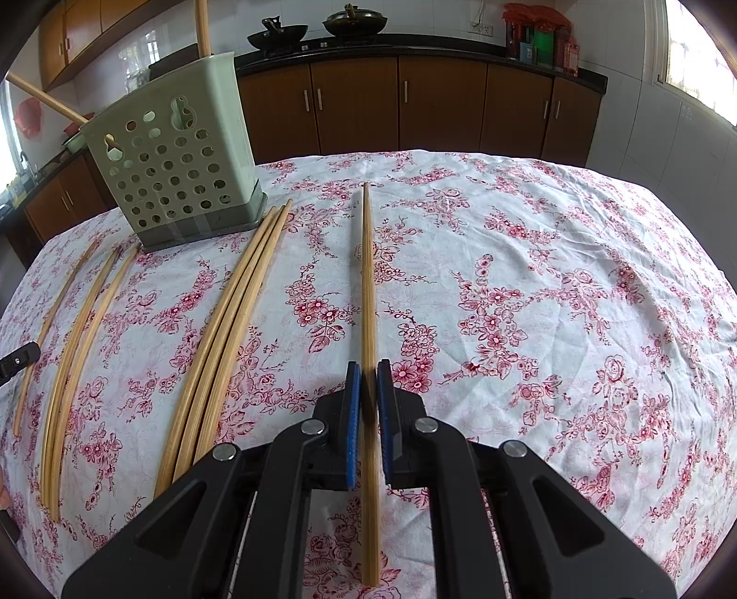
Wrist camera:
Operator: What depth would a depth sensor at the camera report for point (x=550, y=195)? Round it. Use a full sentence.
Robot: The range from the camera to point (x=550, y=195) is 23 centimetres.
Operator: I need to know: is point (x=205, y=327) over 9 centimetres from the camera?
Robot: yep
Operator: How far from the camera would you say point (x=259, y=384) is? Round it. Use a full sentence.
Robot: Point (x=259, y=384) lies at roughly 12 centimetres from the camera.
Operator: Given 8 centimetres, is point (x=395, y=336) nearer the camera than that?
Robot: nope
